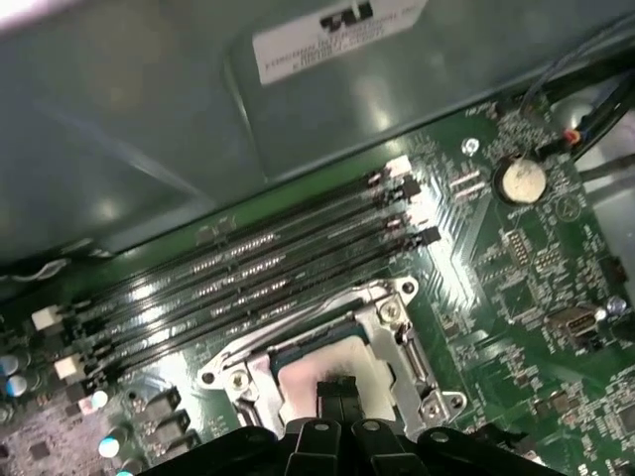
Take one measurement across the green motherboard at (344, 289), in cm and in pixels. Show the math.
Actual size ≈ 25.9 cm
Opposite edges: (39, 289), (623, 289)
Size in pixels = 623 − 39 = 584 px
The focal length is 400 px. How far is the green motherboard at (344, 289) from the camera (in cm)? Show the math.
Depth = focal length × actual size ÷ size in pixels = 400 × 25.9 ÷ 584 = 17.7 cm
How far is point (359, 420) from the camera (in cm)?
11.7
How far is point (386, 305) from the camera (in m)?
0.168
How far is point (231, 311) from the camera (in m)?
0.167
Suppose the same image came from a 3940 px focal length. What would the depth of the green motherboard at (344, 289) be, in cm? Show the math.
Depth = focal length × actual size ÷ size in pixels = 3940 × 25.9 ÷ 584 = 174.7 cm
